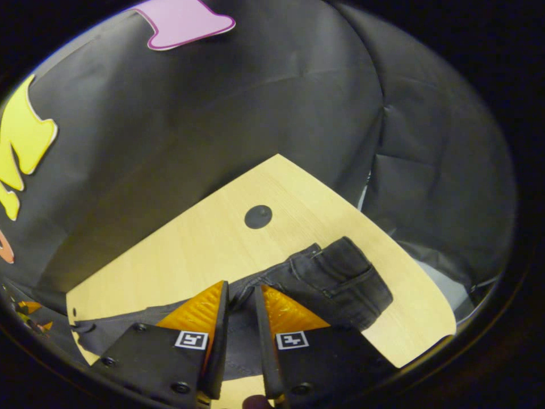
Operator: Find the depth of the round grommet at (259, 216).
Robot: 321 mm.
Operator: Checking: how far is the light wooden table at (196, 250) from my camera right now?
Robot: 308 mm.
Operator: I'm trying to figure out if the spot at pixel (227, 132) or the spot at pixel (296, 337) is closer to the camera. Which?
Robot: The spot at pixel (296, 337).
Operator: From the camera's point of view, is the spot at pixel (296, 232) more than 100 mm away? Answer yes or no.
Robot: Yes.
Operator: What margin of depth does the spot at pixel (101, 208) have over the spot at pixel (97, 159)?
Robot: 59 mm.
